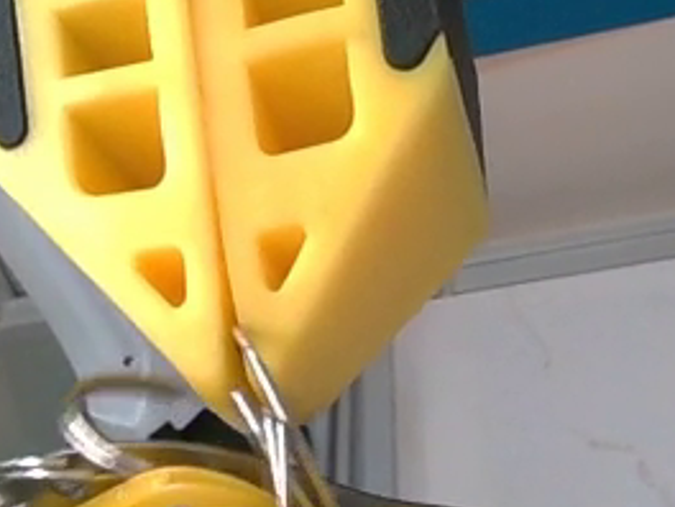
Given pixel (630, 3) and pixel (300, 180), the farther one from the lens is pixel (630, 3).
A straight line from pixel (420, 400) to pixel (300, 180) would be 57 centimeters long.
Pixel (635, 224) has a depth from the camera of 79 centimeters.
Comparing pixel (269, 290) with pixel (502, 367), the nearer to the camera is pixel (269, 290).
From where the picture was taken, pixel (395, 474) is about 62 centimeters away.
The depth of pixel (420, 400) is 66 centimeters.
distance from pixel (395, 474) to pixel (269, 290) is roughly 54 centimeters
